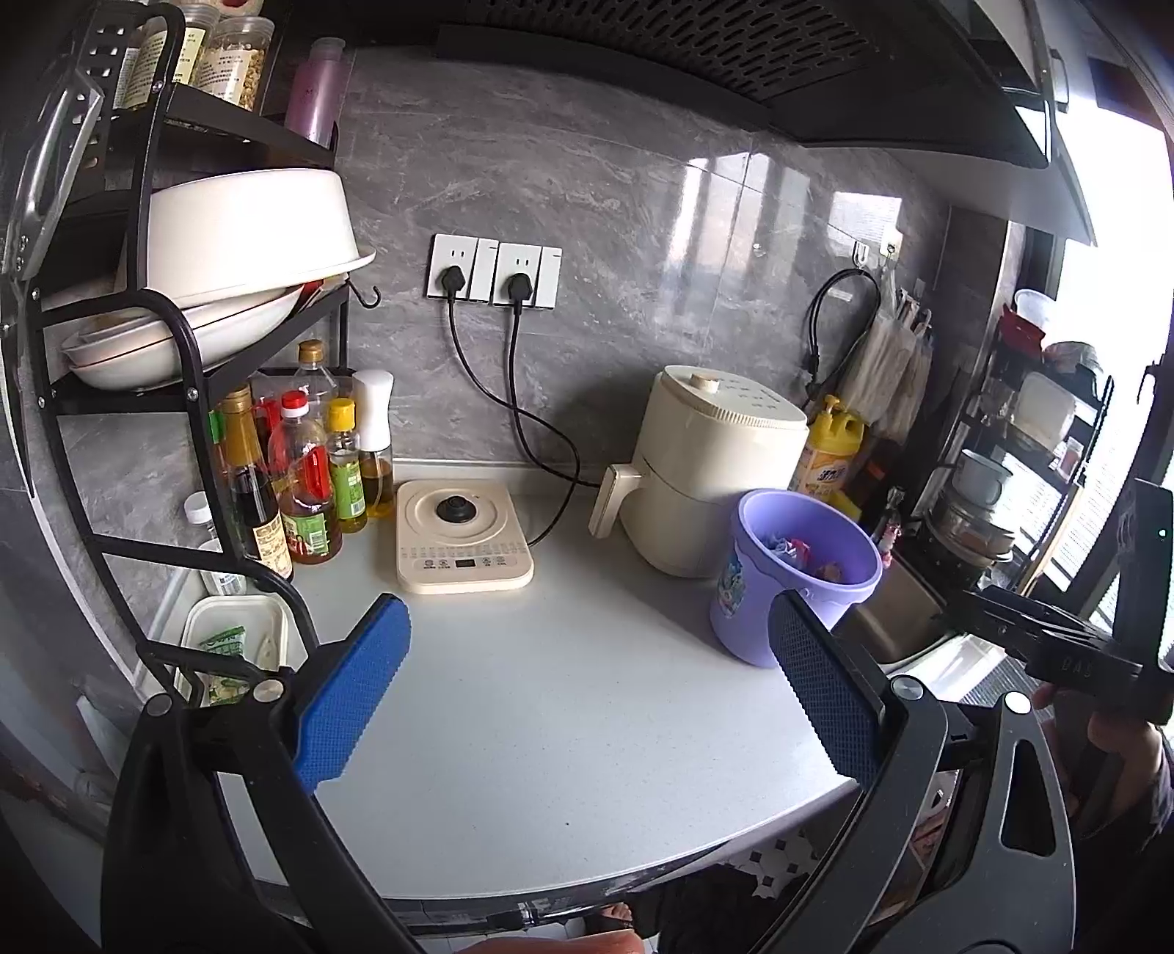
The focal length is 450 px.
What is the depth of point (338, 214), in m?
0.24
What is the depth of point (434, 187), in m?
0.47
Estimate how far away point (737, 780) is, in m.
0.35
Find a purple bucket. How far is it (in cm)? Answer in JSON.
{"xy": [752, 577], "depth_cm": 45.3}
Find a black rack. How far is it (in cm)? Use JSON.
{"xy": [283, 147], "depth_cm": 25.3}
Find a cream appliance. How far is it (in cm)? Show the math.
Location: (458, 531)
Opposite edges: (396, 536), (524, 536)
Size in the image = 524 - 396 = 128 px
Real size: about 17.0 cm
Distance from the camera = focal length * real size / size in the image = 450 * 17.0 / 128 = 59.8 cm
